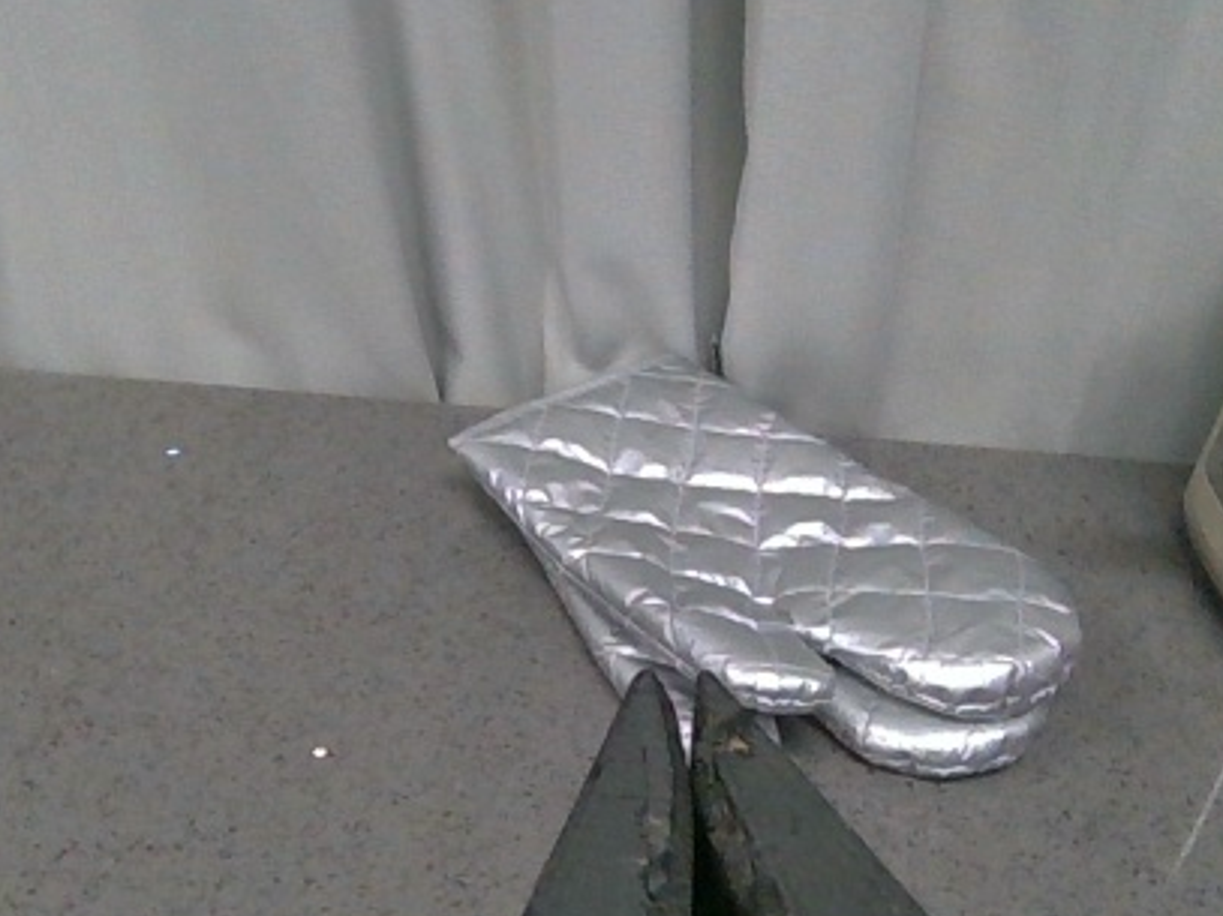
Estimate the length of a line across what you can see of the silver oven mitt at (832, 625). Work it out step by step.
Real size ≈ 27.4 cm
Edges: (482, 423), (1028, 738)
Apparent size = √((1028 - 482)² + (738 - 423)²) = 630 px
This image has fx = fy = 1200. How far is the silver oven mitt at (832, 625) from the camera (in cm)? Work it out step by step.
Distance from the camera = focal length · real size / apparent size = 1200 · 27.4 / 630 = 52.2 cm
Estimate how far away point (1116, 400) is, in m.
0.619
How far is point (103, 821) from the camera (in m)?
0.425
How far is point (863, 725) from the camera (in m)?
0.455
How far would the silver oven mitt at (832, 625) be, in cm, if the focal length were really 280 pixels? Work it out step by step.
Distance from the camera = focal length · real size / apparent size = 280 · 27.4 / 630 = 12.2 cm
